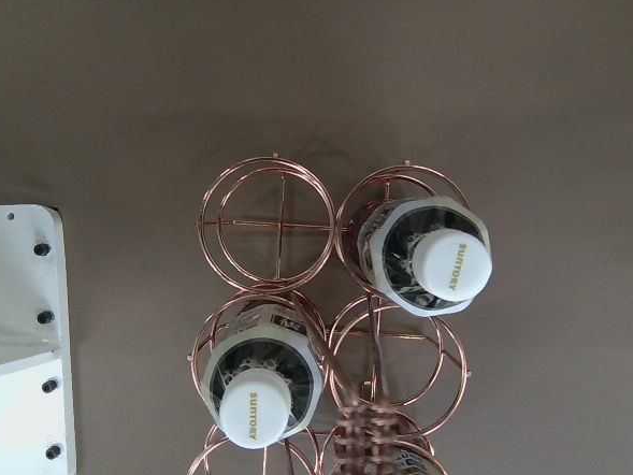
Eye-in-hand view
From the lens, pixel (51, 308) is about 44 cm away.
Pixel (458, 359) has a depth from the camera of 43 cm.
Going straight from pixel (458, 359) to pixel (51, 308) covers 36 cm.
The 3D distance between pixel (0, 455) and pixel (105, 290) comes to 18 cm.
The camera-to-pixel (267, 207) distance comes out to 43 cm.
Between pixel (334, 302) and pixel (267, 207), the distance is 10 cm.
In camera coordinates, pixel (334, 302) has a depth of 43 cm.
